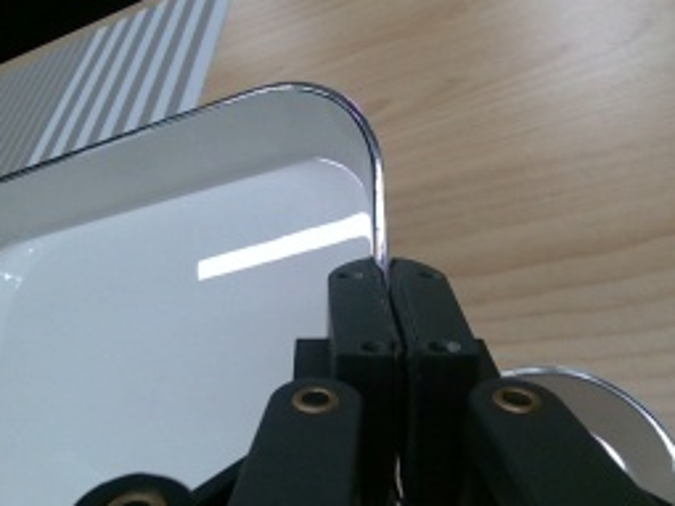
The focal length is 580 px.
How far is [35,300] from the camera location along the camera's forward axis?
0.183 m

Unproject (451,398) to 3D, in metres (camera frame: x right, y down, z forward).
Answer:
(0.015, 0.019, 0.073)

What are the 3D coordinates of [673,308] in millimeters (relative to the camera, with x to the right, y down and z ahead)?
(100, 17, 170)

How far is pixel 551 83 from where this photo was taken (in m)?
0.247

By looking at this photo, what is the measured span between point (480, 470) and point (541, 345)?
0.124 m

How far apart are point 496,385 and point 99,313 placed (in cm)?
13.5

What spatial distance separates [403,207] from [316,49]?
150 mm

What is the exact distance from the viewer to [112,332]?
0.547 feet

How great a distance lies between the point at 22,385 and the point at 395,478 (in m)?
0.138

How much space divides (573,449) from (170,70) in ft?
1.325

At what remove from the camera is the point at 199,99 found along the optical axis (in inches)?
14.37

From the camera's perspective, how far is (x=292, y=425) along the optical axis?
0.206ft

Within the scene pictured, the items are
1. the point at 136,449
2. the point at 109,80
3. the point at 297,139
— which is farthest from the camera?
the point at 109,80

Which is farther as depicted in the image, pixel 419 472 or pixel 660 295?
pixel 660 295

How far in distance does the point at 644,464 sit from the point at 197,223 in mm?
129

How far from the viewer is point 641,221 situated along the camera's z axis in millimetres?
191

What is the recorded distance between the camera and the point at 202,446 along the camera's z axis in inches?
5.02

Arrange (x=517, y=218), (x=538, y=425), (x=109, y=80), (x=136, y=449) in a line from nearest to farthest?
(x=538, y=425)
(x=136, y=449)
(x=517, y=218)
(x=109, y=80)

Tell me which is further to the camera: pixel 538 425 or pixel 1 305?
pixel 1 305

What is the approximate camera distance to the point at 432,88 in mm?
277

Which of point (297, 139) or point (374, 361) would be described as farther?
point (297, 139)

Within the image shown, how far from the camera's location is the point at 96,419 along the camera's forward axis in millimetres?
154

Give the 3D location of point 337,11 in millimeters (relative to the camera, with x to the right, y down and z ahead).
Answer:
(0, -148, 358)
